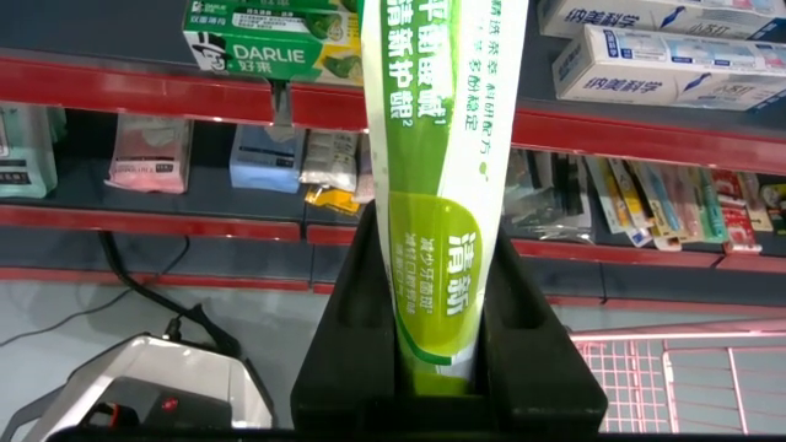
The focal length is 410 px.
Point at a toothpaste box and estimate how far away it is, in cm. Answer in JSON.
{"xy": [629, 66], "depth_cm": 32.5}
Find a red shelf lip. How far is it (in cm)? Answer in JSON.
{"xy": [75, 86], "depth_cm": 32.8}
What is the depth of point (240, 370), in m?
0.94
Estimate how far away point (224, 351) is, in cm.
106.9
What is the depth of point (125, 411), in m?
0.88
